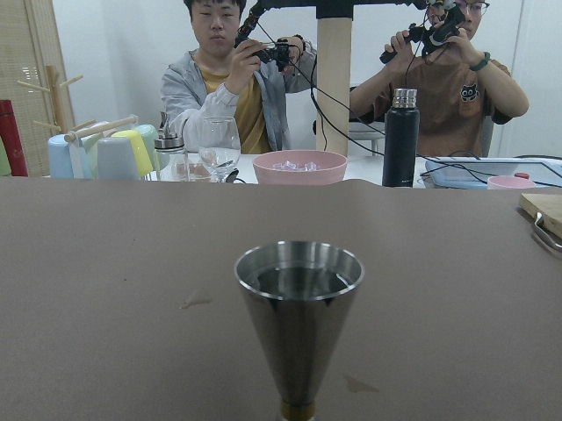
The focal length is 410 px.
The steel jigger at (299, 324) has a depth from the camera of 13 centimetres.
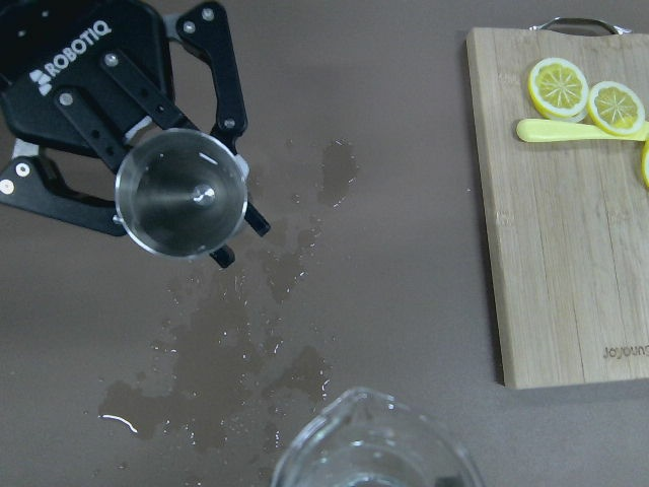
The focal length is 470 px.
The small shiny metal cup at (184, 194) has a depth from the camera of 18 centimetres.
